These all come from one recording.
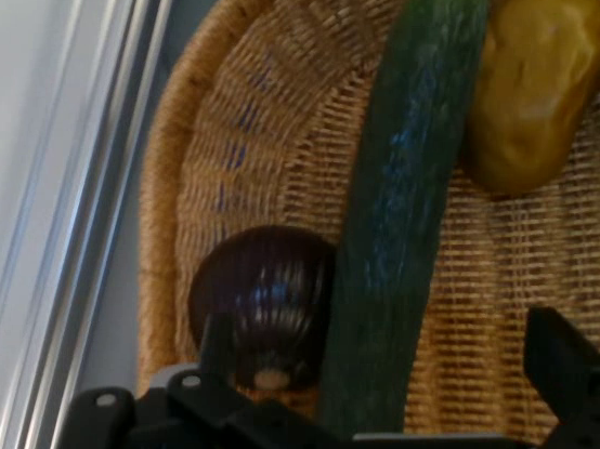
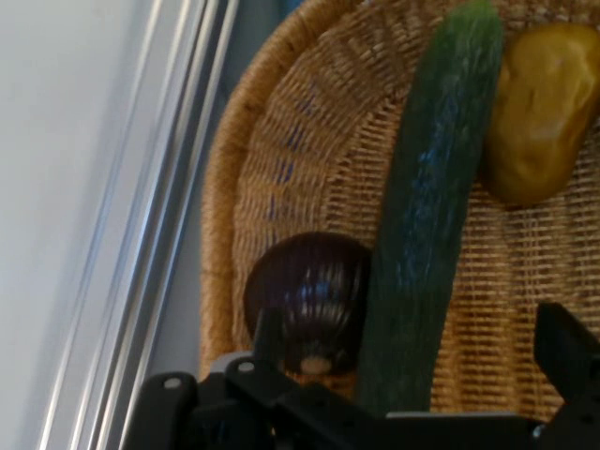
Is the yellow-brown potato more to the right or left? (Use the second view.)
right
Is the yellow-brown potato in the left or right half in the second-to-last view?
right
